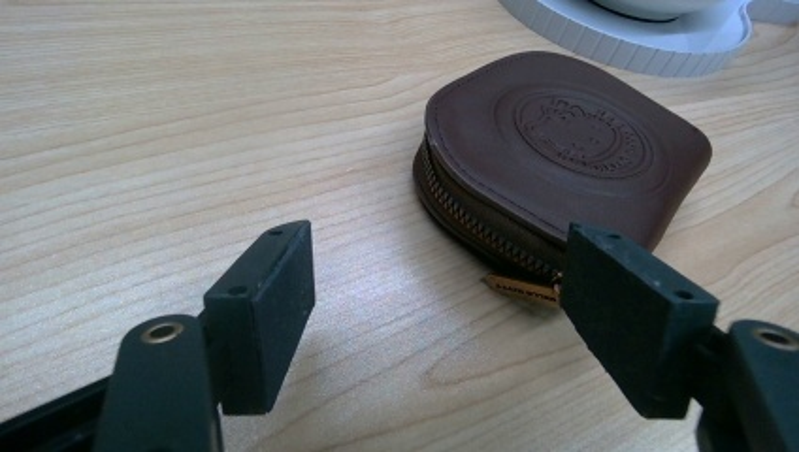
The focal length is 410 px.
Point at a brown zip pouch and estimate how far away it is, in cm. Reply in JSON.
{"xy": [553, 149], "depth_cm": 13.2}
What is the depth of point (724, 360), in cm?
6.2
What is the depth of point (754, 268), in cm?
15.5
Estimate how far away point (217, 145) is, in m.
0.153
